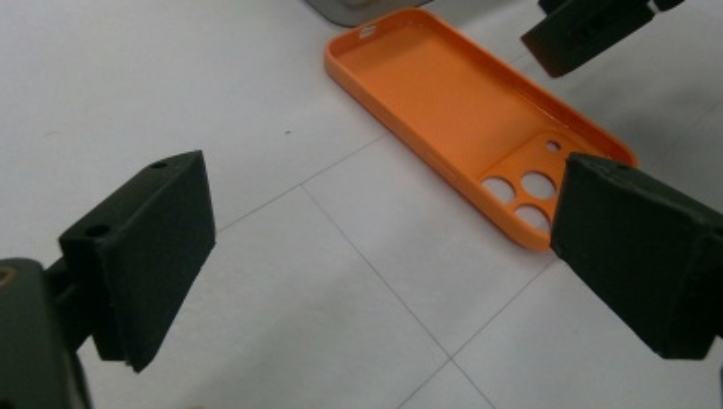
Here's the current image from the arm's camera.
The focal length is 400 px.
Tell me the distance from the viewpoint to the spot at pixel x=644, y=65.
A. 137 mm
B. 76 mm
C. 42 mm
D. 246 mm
D.
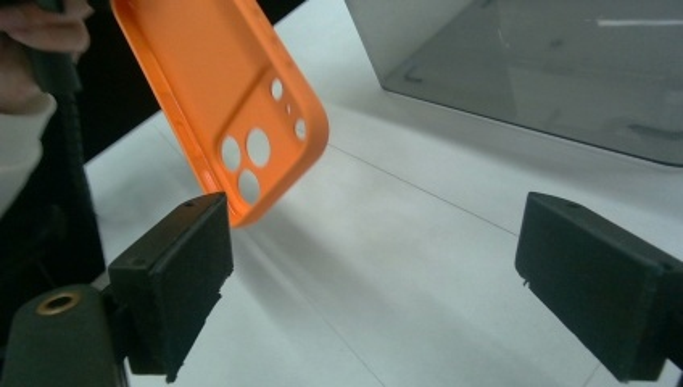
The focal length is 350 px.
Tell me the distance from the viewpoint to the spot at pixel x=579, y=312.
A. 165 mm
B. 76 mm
B.
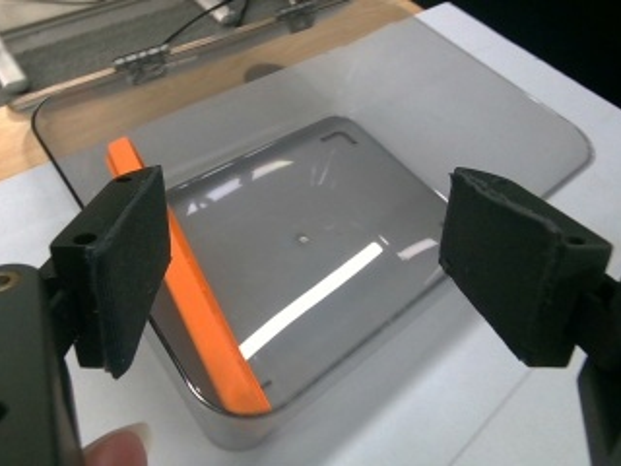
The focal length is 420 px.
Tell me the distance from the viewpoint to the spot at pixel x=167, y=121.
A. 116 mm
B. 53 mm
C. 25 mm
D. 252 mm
D.
